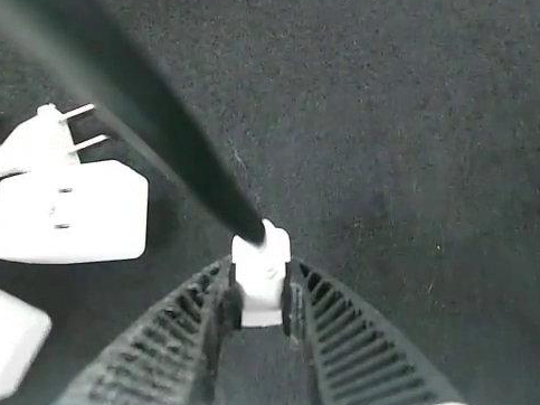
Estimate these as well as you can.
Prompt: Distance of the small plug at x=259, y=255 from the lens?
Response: 4.8 inches

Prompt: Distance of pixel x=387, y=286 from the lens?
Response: 7.1 inches

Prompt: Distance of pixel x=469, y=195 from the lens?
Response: 7.4 inches

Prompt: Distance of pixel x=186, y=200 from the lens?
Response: 7.4 inches

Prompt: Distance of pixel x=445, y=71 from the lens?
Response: 7.9 inches

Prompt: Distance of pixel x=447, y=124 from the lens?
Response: 7.7 inches

